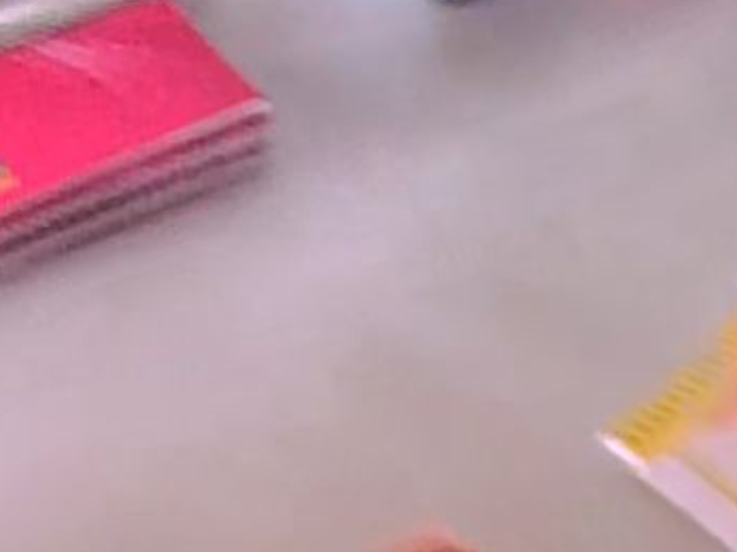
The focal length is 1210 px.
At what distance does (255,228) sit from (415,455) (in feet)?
0.34

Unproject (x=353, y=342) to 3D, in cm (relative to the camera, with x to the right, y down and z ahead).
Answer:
(-0.6, 2.4, 45.3)

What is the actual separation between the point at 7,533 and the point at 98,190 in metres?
0.13

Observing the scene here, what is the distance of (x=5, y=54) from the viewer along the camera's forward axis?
0.47 m

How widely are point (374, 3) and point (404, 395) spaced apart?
216 millimetres

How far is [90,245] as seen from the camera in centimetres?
44.5

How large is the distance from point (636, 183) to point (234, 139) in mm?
161

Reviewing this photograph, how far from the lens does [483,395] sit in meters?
0.45

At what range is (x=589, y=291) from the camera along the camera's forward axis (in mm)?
472

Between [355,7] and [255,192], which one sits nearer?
[255,192]

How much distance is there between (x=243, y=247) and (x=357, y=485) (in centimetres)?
10.0

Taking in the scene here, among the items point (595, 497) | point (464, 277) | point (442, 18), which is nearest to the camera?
point (595, 497)

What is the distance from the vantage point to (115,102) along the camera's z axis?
19.00 inches

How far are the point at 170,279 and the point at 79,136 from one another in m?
0.08

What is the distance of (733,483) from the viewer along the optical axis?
40.3 cm

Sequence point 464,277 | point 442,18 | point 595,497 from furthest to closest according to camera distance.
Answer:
point 442,18 > point 464,277 > point 595,497

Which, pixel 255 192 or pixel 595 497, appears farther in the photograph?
pixel 255 192

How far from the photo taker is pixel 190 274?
0.45m

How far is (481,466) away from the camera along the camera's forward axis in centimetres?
43.6

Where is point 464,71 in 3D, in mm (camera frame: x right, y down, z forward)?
(41, -90, 539)

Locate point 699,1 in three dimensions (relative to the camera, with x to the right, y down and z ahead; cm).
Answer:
(15.0, -12.7, 57.9)

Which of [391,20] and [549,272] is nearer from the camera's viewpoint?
[549,272]

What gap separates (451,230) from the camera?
1.570 ft
